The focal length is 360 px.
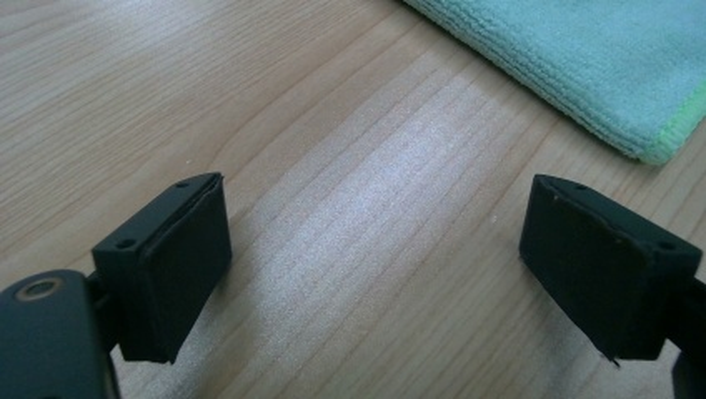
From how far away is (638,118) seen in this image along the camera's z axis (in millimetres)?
111

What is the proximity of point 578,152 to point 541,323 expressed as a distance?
58 millimetres

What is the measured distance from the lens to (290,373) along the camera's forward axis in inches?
3.46

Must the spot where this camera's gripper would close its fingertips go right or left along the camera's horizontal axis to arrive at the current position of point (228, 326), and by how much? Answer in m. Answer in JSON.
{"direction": "left", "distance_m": 0.037}

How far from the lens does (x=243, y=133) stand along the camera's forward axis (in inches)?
4.60

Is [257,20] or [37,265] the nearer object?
[37,265]

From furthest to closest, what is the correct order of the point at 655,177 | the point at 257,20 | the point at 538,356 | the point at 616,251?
the point at 257,20
the point at 655,177
the point at 538,356
the point at 616,251

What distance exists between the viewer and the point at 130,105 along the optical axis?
4.76 inches

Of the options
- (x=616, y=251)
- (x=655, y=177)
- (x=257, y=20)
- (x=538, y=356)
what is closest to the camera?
(x=616, y=251)

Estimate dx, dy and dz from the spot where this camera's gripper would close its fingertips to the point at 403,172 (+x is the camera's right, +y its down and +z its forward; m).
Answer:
(0.011, -0.004, 0.004)

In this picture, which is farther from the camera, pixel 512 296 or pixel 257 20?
pixel 257 20

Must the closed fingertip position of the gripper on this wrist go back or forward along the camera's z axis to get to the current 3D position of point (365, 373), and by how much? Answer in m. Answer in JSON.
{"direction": "back", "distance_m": 0.019}

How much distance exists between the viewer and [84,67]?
0.127 metres

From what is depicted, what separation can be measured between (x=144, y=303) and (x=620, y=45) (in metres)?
0.158

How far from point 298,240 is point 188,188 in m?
0.034

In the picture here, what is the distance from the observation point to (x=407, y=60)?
131mm

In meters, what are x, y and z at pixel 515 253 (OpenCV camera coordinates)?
(0.046, 0.015, 0.101)

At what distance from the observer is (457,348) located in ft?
0.298

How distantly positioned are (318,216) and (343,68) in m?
0.057

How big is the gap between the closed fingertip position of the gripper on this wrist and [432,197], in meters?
0.019

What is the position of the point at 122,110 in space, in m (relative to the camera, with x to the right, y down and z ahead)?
(-0.077, -0.030, 0.120)

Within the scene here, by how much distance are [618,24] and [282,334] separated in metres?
0.152

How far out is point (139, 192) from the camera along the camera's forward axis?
0.353 ft

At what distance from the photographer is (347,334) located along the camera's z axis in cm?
9.2

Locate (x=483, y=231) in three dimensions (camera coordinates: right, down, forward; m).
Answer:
(0.038, 0.009, 0.104)

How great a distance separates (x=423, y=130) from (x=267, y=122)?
51 millimetres
